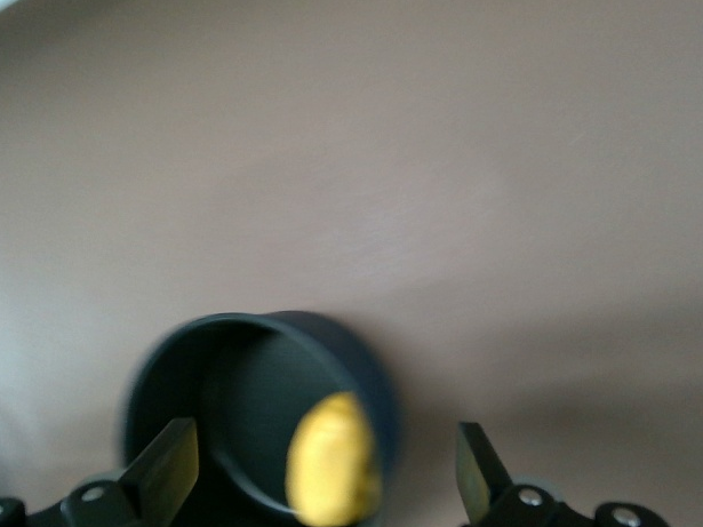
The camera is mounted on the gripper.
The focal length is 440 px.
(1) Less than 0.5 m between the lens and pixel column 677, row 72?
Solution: Yes
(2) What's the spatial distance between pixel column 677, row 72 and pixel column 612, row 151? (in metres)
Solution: 0.055
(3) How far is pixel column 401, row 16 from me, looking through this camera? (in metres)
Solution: 0.307
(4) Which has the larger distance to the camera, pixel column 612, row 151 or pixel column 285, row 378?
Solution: pixel column 285, row 378
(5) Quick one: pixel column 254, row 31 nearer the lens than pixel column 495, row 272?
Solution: No
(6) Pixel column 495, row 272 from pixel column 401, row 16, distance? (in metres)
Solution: 0.188
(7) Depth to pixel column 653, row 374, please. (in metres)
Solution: 0.256
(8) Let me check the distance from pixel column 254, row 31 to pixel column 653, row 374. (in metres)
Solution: 0.363
